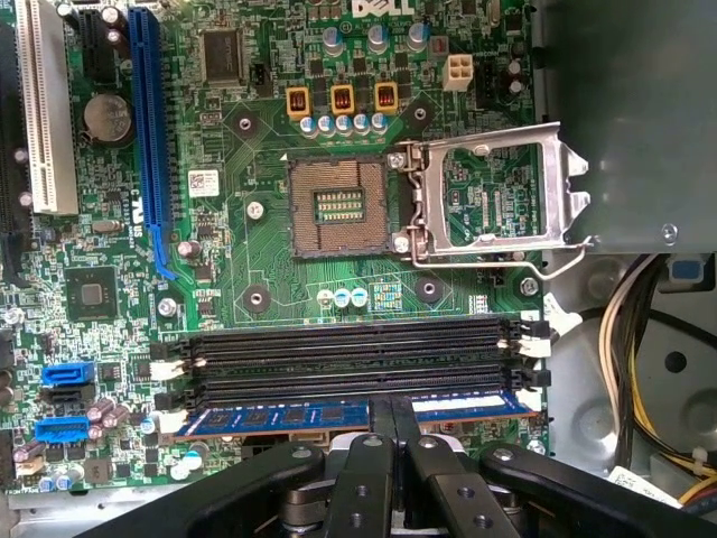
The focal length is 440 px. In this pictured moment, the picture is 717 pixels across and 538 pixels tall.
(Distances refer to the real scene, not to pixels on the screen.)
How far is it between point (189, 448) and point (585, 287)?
192 millimetres

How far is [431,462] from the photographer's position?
4.15 inches

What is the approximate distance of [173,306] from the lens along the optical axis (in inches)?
7.52

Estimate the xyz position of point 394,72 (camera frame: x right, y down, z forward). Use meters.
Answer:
(0.015, -0.086, 0.189)

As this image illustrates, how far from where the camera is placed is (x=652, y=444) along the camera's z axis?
188 millimetres

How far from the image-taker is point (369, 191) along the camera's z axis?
18.9 cm

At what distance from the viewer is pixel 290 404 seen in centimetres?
18.7

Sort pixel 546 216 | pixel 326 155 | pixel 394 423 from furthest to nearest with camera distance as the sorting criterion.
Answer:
pixel 326 155 > pixel 546 216 > pixel 394 423

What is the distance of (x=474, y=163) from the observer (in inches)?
7.49

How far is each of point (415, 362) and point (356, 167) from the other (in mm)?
87

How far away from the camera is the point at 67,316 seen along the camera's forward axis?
0.633 ft

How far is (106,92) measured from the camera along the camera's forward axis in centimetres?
18.7

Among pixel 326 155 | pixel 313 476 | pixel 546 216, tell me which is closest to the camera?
pixel 313 476

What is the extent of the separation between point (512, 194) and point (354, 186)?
68mm

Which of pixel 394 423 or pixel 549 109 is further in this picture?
pixel 549 109

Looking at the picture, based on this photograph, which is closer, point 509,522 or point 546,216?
point 509,522

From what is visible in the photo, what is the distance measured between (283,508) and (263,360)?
0.092 m

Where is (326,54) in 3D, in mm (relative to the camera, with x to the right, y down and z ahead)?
(-14, -94, 189)

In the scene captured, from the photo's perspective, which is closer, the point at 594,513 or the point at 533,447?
the point at 594,513

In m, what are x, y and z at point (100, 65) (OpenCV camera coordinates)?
(-0.109, -0.088, 0.185)

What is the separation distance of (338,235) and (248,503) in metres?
0.118

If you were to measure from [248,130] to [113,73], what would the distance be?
6.1 centimetres

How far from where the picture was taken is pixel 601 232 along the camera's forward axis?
0.523 ft
